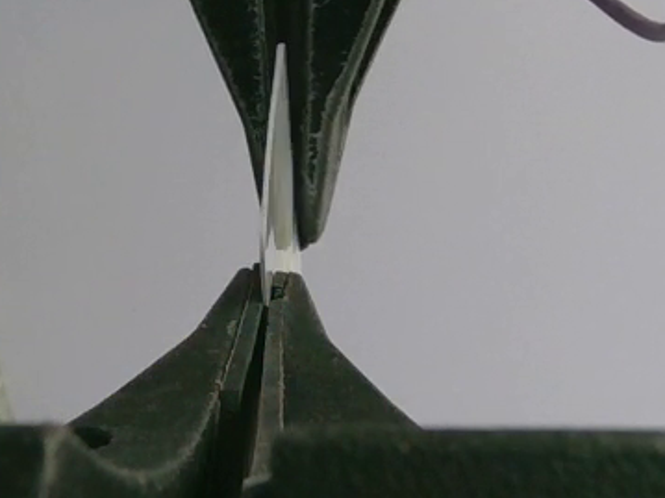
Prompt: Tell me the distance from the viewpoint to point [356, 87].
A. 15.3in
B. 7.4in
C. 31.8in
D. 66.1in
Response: B

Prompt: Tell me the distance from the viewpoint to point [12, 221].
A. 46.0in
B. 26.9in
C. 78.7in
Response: B

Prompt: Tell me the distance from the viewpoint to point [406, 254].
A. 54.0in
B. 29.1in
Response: B

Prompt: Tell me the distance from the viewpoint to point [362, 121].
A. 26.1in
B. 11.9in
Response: A

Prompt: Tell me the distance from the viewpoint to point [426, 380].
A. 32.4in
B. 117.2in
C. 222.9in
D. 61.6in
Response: A

